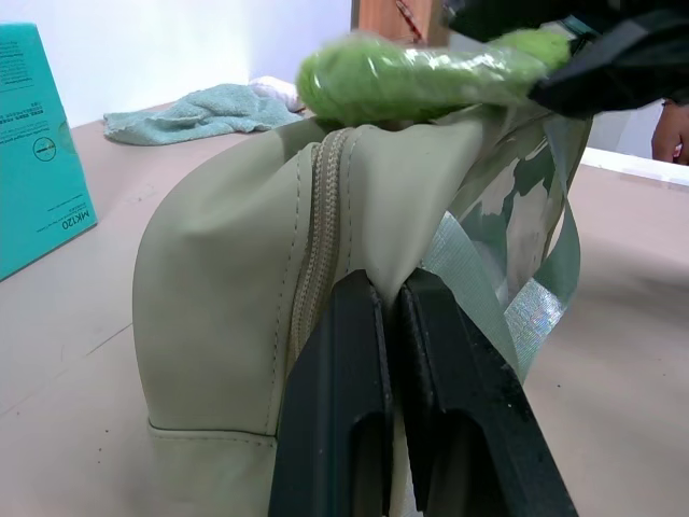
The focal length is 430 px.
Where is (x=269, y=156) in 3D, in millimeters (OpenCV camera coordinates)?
(-21, -28, 118)

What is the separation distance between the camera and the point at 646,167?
0.589 meters

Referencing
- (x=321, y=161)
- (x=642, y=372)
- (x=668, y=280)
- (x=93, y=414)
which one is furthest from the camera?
(x=668, y=280)

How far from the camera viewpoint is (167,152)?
527 millimetres

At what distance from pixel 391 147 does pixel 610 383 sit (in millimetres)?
233

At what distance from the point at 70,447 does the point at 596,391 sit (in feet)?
0.932

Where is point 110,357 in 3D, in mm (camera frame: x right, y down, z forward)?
(-139, 59, 249)

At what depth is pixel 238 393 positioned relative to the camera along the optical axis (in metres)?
0.116

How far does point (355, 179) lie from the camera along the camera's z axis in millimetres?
101

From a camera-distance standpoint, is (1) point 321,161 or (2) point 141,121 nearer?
(1) point 321,161

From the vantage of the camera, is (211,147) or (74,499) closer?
(74,499)

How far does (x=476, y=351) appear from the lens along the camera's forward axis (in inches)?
2.61

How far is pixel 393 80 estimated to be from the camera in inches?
4.34

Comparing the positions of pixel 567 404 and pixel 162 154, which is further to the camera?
pixel 162 154

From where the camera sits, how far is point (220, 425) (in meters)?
0.119

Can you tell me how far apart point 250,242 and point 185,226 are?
0.058 ft

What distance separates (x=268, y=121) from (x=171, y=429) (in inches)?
22.01

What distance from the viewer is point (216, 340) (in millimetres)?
113

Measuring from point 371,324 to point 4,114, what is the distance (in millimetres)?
334

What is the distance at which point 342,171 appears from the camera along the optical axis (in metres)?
0.103

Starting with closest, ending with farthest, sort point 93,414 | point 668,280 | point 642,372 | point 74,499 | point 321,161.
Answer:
1. point 321,161
2. point 74,499
3. point 93,414
4. point 642,372
5. point 668,280

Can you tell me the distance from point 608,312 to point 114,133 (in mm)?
572

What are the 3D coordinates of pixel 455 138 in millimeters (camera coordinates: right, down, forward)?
(28, -30, 106)
